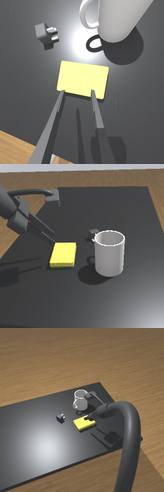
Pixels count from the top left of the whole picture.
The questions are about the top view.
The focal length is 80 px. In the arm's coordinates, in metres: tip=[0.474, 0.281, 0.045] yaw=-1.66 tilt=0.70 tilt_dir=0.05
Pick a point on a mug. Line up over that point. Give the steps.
Mug: at (115, 17)
Spot straight below the gripper: (82, 89)
Error right in the image ≈ 0.061 m
Error up in the image ≈ 0.118 m
Image right, in the arm's axes = (cos(yaw), sin(yaw)) = (cos(-1.66), sin(-1.66)) = (-0.089, -0.996)
Image up, in the arm's axes = (-sin(yaw), cos(yaw)) = (0.996, -0.089)
Move = error right * image right + error up * image up = 0.061 * (-0.089, -0.996) + 0.118 * (0.996, -0.089) = (0.112, -0.071) m
New position = tip + move = (0.474, 0.281) + (0.112, -0.071) = (0.586, 0.210) m
Length of the move = sqrt(0.112^2 + (-0.071)^2) = 0.133 m
Lined up before moving (within 0.02 m)? 0.133 >= 0.02, so no
